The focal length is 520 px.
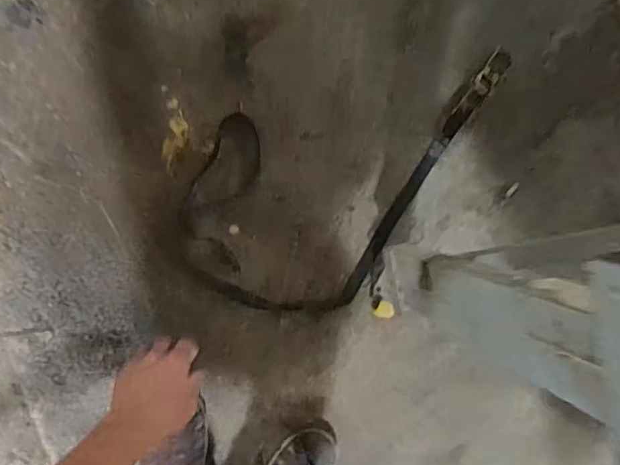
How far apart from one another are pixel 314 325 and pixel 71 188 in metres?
0.484

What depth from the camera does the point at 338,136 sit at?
36.38 inches

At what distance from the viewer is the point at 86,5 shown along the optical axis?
0.847m

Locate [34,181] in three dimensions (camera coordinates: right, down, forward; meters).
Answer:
(-0.465, -0.087, 0.867)

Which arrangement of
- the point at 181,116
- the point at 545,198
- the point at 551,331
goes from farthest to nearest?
the point at 545,198 → the point at 181,116 → the point at 551,331

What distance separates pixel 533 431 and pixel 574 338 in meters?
0.689

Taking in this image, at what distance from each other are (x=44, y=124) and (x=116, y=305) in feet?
1.084

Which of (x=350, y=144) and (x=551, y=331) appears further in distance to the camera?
(x=350, y=144)

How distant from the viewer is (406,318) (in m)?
0.945

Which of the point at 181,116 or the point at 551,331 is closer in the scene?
the point at 551,331

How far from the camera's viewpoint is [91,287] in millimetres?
900

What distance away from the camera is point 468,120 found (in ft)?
3.007

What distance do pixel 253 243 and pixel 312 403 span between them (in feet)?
1.014

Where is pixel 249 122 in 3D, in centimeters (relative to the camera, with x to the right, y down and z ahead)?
(-10.5, -18.9, 88.5)

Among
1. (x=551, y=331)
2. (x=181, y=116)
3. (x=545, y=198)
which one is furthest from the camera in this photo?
(x=545, y=198)

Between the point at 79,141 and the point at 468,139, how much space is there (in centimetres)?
67.4

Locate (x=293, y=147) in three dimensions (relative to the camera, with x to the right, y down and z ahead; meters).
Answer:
(-0.030, -0.151, 0.914)

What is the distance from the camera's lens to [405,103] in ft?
3.015

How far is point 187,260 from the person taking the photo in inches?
35.66

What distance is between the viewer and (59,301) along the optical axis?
2.922ft

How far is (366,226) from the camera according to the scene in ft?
3.067

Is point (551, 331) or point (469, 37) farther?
point (469, 37)

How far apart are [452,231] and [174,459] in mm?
618
